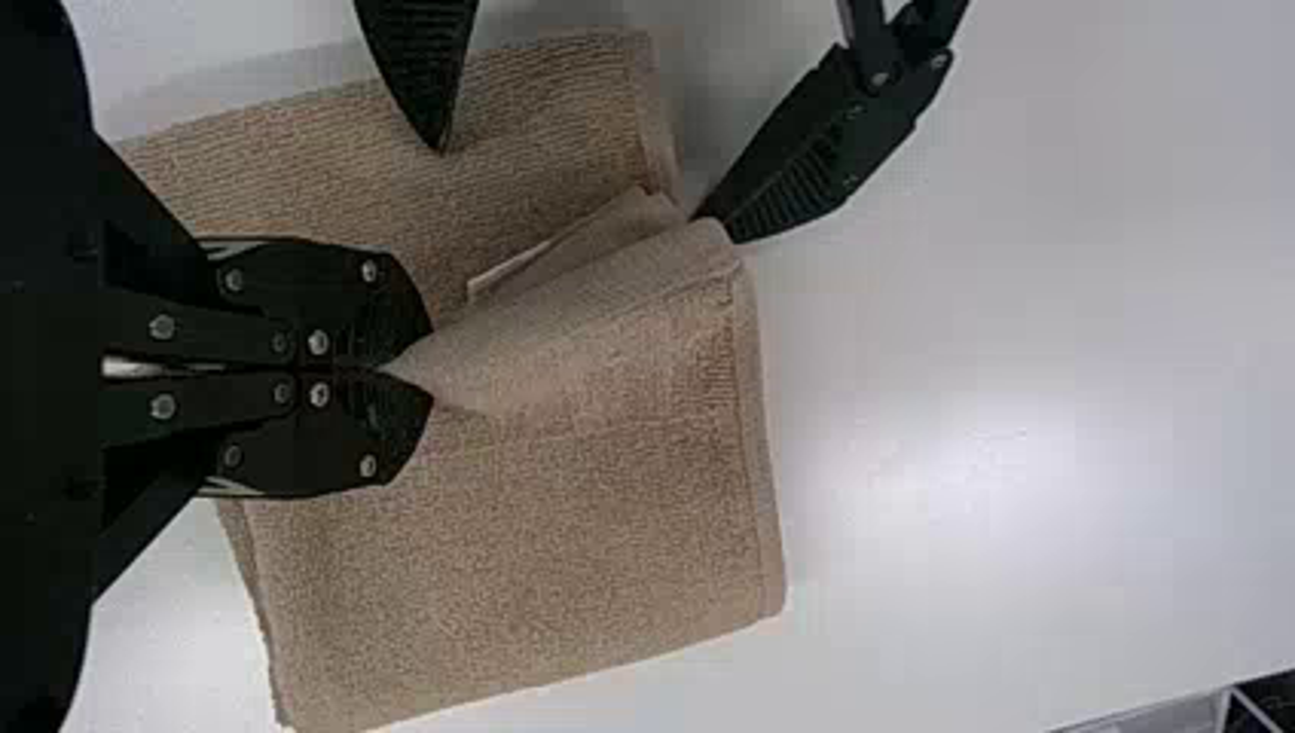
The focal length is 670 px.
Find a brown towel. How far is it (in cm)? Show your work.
Position in the image: (563, 548)
Opposite edges: (414, 136), (561, 678)
Apparent span = √((561 − 414)² + (678 − 136)²) = 562 px
Physical span ≈ 20.1 cm
Distance = focal length × physical span / apparent span = 670 × 20.1 / 562 = 24.0 cm
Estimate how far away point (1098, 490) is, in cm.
32.2
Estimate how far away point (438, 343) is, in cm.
20.0
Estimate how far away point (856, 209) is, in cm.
25.6
